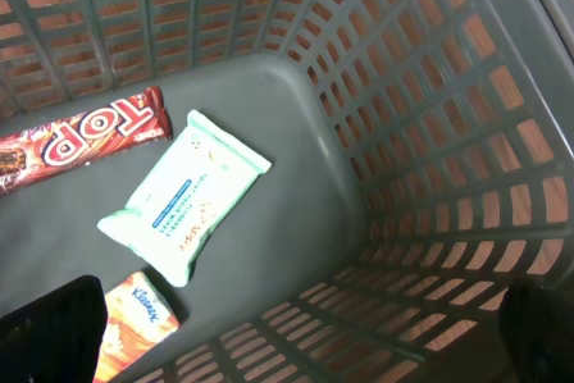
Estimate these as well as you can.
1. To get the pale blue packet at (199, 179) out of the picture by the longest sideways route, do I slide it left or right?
right
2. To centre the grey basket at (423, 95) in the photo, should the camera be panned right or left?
right
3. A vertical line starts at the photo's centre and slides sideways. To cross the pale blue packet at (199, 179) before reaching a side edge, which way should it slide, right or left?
left
